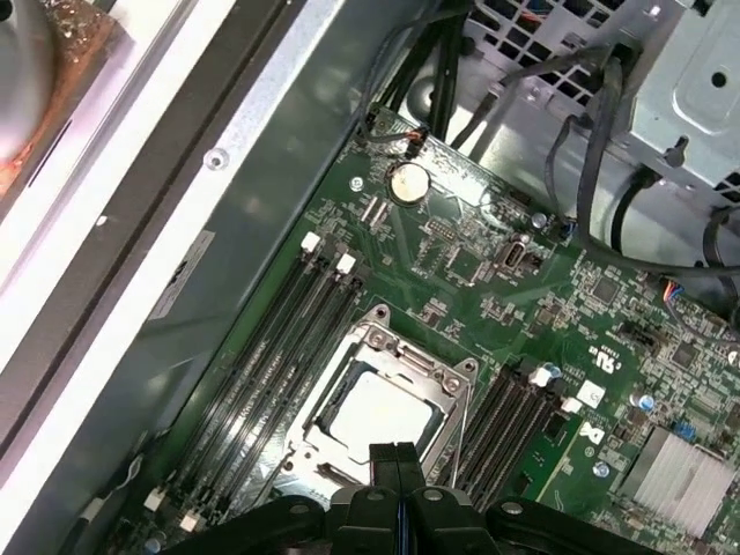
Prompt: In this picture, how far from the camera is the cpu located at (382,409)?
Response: Roughly 23.6 cm from the viewpoint.

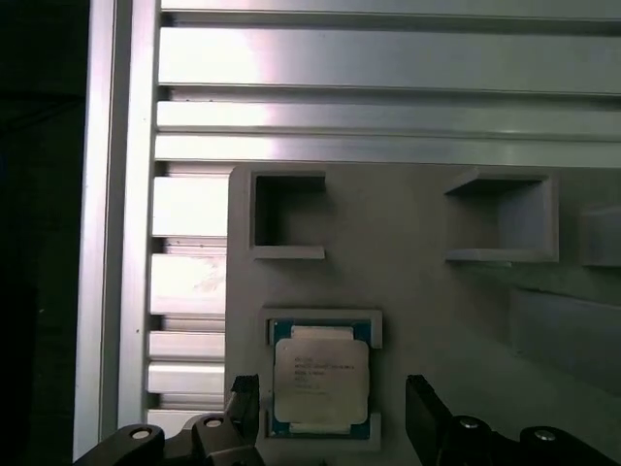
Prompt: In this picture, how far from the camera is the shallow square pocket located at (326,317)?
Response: Roughly 17.8 cm from the viewpoint.

